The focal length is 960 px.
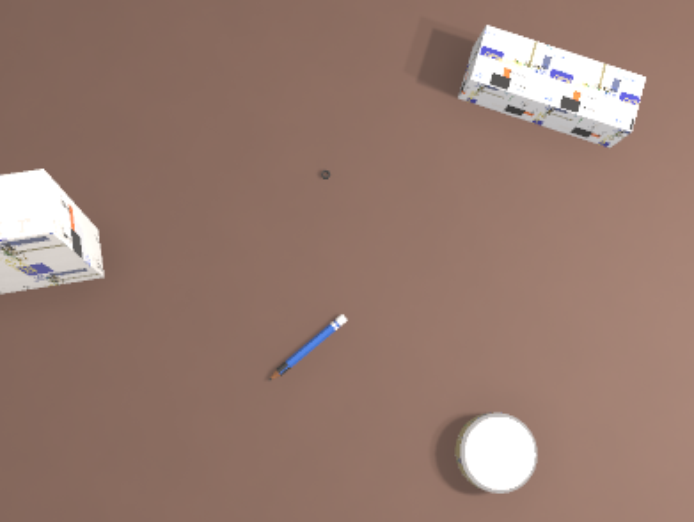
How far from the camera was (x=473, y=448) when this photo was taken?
3.436 ft

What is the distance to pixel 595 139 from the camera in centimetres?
113.7

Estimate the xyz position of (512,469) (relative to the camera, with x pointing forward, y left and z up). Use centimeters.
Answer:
(104.8, -17.8, -22.5)

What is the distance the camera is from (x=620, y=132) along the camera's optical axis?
3.586 feet

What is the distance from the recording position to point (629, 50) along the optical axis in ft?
3.845

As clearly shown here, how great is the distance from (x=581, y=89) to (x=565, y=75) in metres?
0.024

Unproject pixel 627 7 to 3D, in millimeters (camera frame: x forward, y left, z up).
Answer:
(1180, -348, 314)

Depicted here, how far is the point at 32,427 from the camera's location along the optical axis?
1041 mm

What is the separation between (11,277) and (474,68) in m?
0.550

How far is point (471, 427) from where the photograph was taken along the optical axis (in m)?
1.053

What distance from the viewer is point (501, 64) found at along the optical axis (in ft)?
3.539

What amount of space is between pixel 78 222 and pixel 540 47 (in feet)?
1.797

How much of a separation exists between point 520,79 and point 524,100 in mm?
25

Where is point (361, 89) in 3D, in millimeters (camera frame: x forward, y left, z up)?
(1132, -17, 204)

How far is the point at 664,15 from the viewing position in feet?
3.883

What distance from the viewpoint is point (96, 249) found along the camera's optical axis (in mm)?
1043
